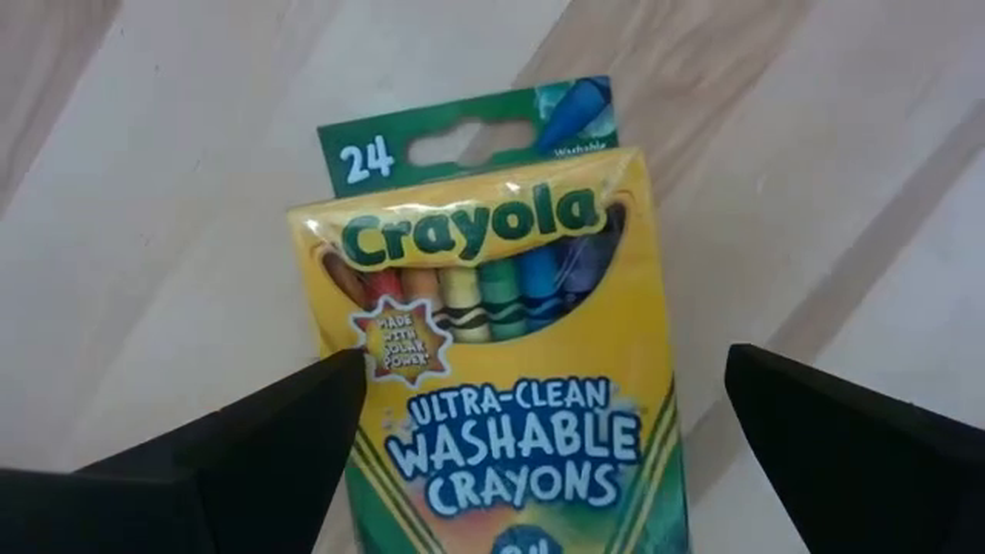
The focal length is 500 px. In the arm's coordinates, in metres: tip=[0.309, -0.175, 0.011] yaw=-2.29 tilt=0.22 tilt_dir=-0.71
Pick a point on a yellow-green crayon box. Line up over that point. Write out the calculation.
Yellow-green crayon box: at (500, 310)
Going straight down, the gripper lands at: (543, 369)
Gap right in the picture ≈ -0.010 m
Gap up in the picture ≈ 0.016 m
Picture right, in the arm's axes = (cos(yaw), sin(yaw)) = (cos(-2.29), sin(-2.29)) = (-0.659, -0.752)
Picture up, in the arm's axes = (-sin(yaw), cos(yaw)) = (0.752, -0.659)
Move = gap right × picture right + gap up × picture up = -0.010 × (-0.659, -0.752) + 0.016 × (0.752, -0.659) = (0.019, -0.003) m
Target = tip + move = (0.309, -0.175) + (0.019, -0.003) = (0.328, -0.178) m
Length of the move = √(0.019² + (-0.003)²) = 0.019 m
Lined up before the move (within 0.02 m)? 0.019 < 0.02, so yes
